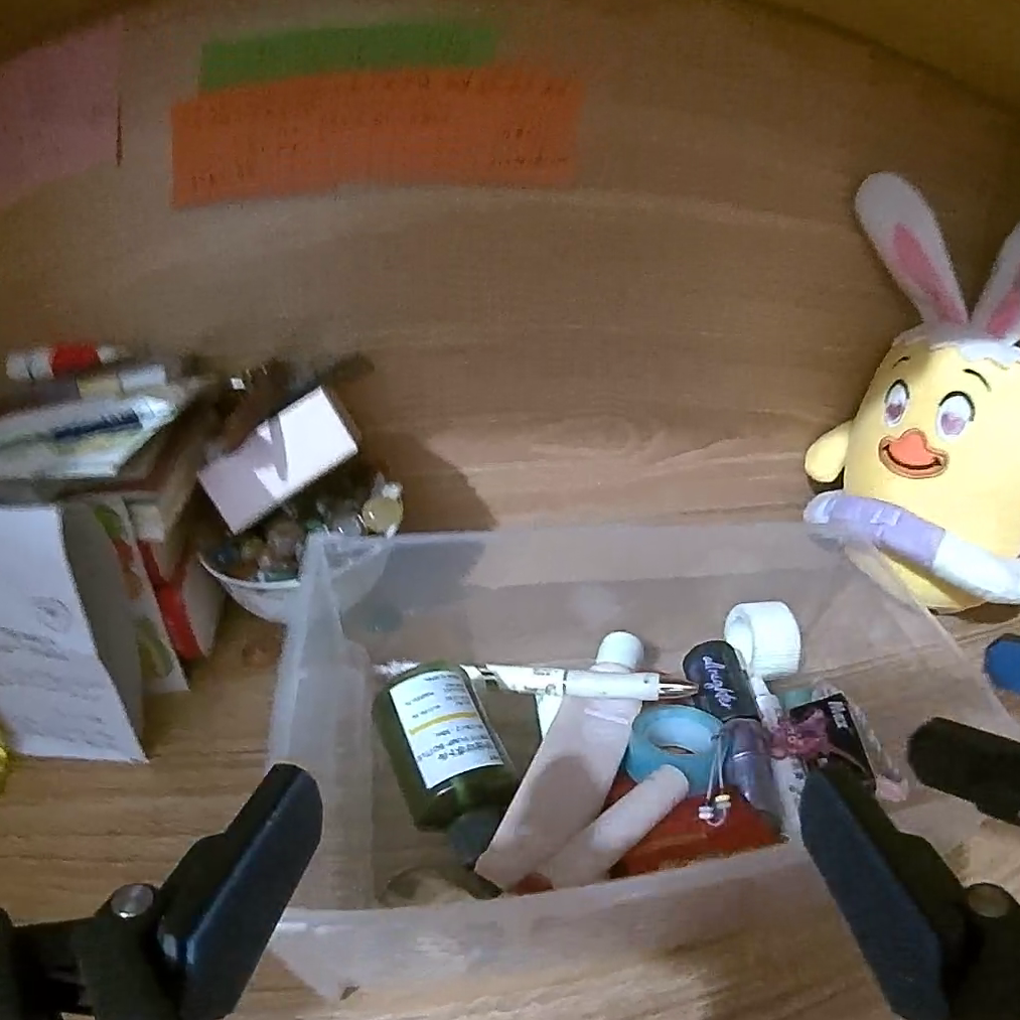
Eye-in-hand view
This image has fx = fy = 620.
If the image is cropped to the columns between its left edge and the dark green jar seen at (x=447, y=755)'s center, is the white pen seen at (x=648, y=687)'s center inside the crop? no
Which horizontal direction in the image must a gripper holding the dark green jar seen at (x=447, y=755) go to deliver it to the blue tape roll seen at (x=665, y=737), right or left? right
